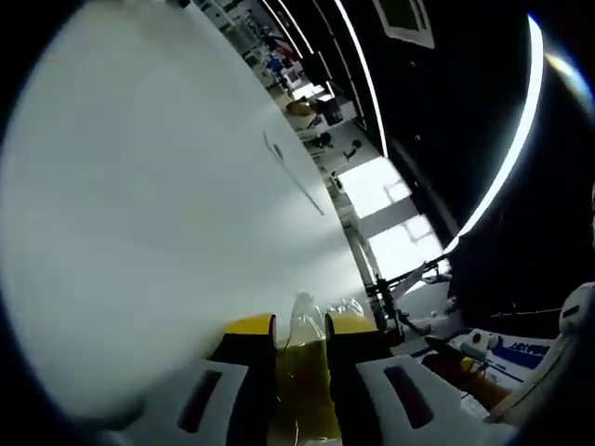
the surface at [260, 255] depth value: 16.6cm
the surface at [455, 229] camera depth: 331.3cm
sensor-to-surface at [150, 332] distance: 5.2cm
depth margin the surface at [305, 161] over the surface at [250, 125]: 48.5cm
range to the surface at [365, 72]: 319.6cm
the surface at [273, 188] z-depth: 27.5cm
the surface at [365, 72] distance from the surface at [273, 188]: 457.2cm
